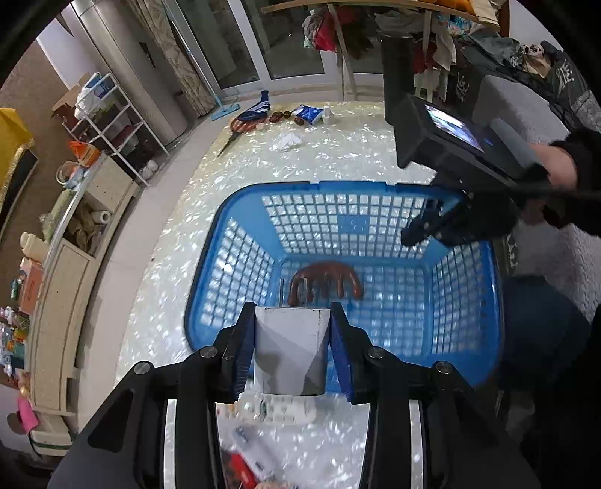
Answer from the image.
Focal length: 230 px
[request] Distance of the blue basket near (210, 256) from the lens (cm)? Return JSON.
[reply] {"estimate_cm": 22.1}
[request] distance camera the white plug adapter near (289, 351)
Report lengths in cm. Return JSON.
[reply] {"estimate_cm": 10.1}
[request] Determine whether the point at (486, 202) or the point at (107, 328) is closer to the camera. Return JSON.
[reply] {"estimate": "point at (486, 202)"}
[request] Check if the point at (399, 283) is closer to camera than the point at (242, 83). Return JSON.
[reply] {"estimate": true}
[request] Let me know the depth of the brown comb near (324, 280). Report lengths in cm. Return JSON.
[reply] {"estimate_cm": 30.8}
